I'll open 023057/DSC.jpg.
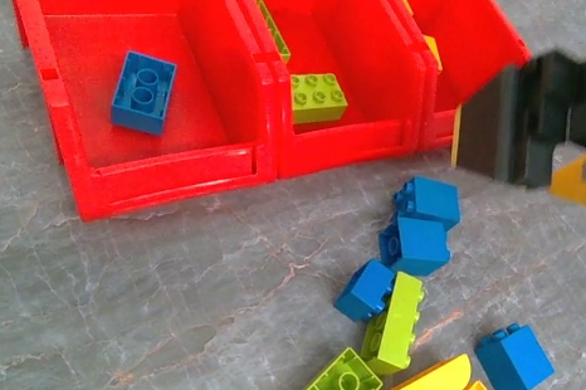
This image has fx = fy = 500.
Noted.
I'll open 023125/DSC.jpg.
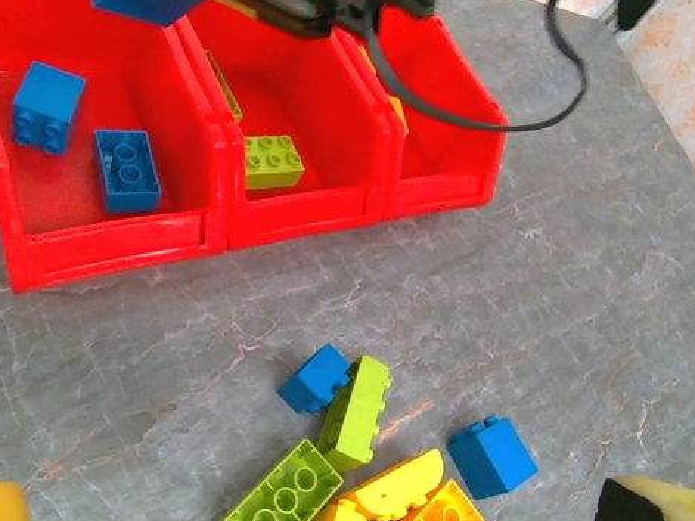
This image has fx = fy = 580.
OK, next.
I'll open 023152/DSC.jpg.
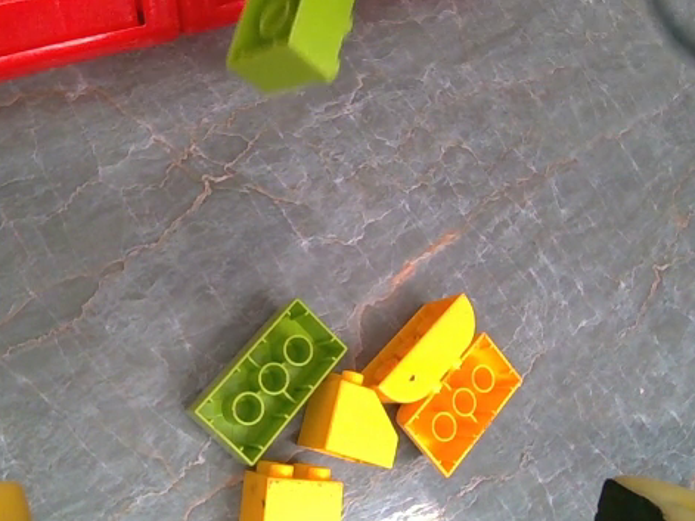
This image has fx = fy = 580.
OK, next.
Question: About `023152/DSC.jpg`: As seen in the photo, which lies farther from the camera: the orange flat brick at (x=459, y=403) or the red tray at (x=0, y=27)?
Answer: The orange flat brick sits farther back.

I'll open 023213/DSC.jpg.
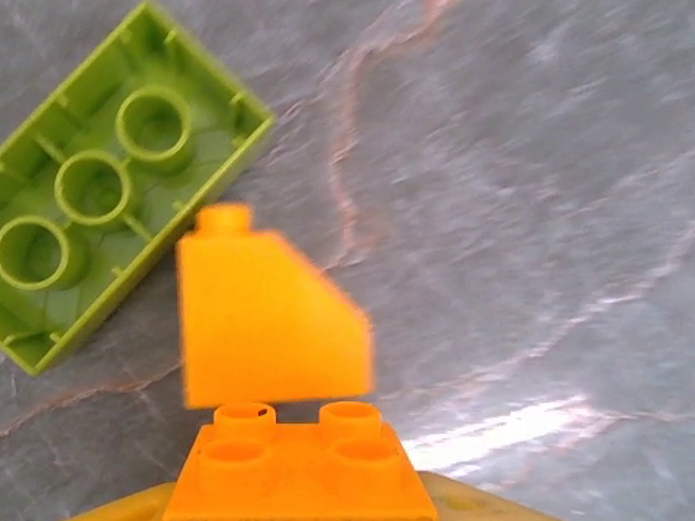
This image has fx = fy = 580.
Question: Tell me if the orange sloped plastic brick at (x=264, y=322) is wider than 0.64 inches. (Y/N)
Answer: Y

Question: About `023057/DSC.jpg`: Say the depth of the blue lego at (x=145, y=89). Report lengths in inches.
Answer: It's 12.7 inches away.

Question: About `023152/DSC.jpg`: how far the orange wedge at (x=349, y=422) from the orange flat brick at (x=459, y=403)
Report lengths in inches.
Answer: I get 2.7 inches.

